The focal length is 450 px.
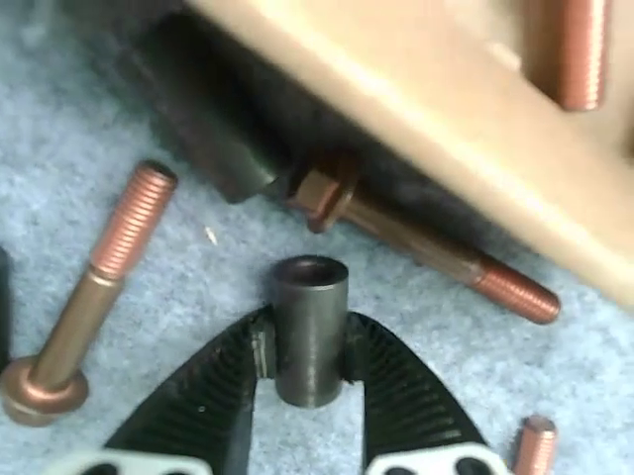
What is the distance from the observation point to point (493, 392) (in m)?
0.121

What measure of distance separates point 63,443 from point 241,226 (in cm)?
8.8

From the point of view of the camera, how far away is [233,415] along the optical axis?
0.087 metres

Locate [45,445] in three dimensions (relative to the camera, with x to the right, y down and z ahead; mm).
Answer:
(-82, 60, 129)

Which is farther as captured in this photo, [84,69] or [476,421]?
[476,421]

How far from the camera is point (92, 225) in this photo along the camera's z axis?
0.102 metres

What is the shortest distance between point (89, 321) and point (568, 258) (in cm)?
9.7

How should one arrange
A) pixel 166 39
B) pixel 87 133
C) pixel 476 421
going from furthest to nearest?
pixel 476 421, pixel 87 133, pixel 166 39

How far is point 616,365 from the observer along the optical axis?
0.118 meters

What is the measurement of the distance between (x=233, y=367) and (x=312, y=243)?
0.032m

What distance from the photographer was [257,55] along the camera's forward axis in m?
0.088

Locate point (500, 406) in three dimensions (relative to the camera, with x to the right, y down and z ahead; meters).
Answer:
(0.047, 0.046, 0.123)

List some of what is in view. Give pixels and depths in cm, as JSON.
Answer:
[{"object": "wall bolt", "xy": [426, 242], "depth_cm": 9.4}, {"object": "held sleeve", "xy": [309, 298], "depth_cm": 9.3}, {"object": "dark sleeve", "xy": [203, 130], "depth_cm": 8.0}]

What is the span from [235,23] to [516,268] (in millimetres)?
90

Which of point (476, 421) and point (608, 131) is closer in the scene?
point (608, 131)

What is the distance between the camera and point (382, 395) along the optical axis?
3.61 inches

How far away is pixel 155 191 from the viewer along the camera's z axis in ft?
0.302

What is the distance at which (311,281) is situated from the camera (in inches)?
3.87
